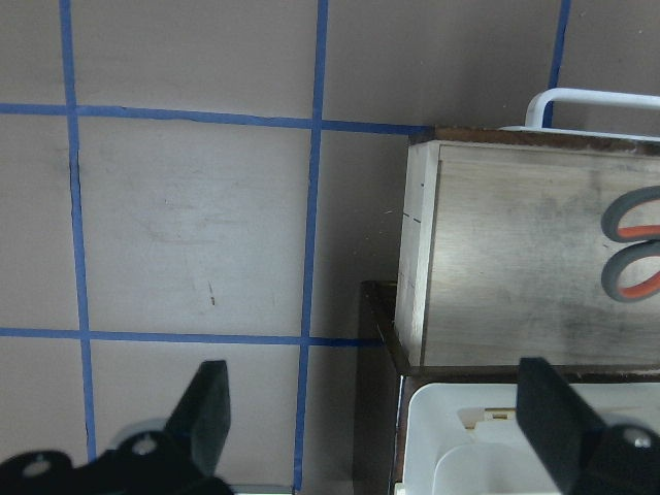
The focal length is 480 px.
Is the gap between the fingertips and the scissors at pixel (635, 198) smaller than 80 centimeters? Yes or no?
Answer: yes
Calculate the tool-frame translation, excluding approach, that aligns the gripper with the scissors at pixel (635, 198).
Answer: 9.0 inches to the right; 1.1 inches up.
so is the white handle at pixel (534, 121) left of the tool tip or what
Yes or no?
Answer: no
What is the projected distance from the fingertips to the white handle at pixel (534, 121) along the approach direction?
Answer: About 8.4 inches.
